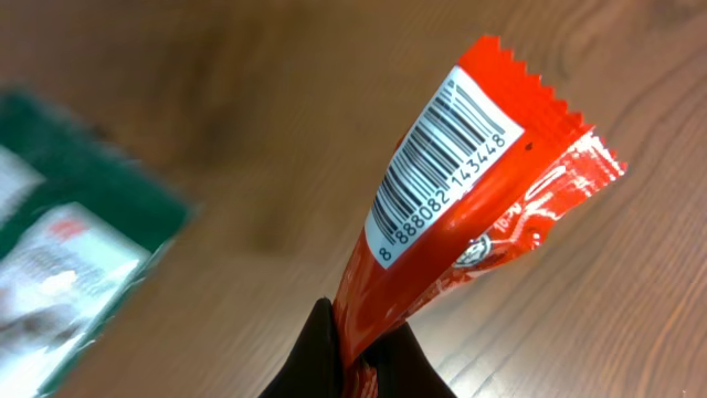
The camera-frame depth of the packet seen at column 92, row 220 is 8 inches.
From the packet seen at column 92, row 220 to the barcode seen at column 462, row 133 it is 9 inches.
